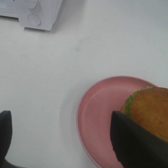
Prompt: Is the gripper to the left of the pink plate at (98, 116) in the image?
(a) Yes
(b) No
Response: (a)

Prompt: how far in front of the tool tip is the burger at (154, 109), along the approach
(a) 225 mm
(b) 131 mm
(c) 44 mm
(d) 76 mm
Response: (b)

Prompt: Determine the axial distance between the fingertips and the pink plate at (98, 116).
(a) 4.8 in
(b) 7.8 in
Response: (b)

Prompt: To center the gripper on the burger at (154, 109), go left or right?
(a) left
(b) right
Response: (b)

